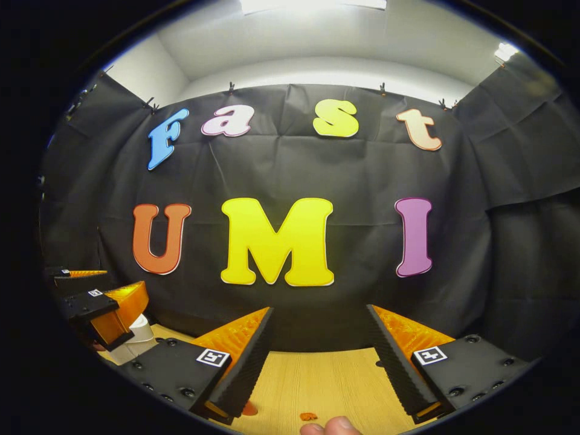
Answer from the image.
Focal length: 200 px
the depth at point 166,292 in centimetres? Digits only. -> 55.5
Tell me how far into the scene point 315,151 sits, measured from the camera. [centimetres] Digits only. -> 63.7
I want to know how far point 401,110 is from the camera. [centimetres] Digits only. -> 69.8
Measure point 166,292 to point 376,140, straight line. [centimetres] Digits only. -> 103.4
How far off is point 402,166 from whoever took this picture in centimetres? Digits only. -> 60.5
